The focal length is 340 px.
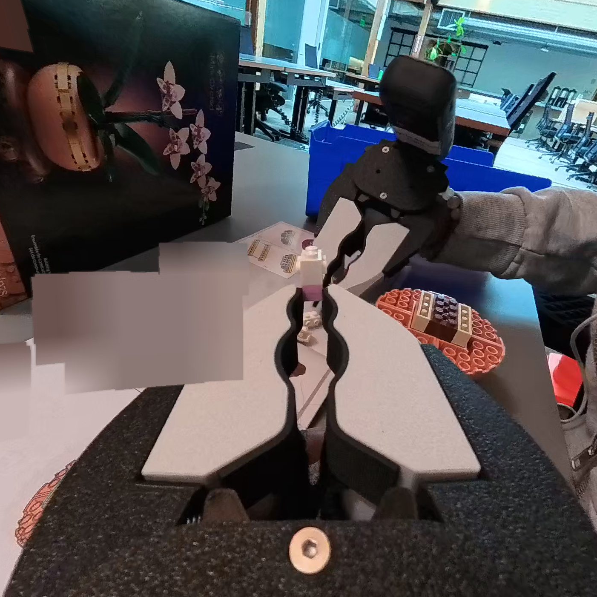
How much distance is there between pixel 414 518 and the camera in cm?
5.5

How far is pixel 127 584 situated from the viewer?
0.150 feet

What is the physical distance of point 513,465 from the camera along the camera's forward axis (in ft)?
0.203

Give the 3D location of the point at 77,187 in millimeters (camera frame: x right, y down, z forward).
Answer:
(-156, -78, 253)

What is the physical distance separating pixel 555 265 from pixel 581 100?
667.7 centimetres

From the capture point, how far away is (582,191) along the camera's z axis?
0.308 meters

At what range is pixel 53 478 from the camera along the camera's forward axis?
0.508ft

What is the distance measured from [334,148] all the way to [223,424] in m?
0.399

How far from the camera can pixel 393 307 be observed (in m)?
0.216

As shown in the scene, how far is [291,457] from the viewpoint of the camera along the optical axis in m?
0.075

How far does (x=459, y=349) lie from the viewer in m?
0.193

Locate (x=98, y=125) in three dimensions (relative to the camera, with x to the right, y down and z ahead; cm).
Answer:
(-13.8, -12.0, 25.0)

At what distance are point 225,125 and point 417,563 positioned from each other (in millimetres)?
394

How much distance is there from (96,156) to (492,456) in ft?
0.974

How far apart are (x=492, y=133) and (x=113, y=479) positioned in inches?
78.61

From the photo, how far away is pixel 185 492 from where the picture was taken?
0.199 ft

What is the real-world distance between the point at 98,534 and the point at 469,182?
0.447 meters

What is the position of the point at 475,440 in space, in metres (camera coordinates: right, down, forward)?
(0.036, 0.029, 0.067)
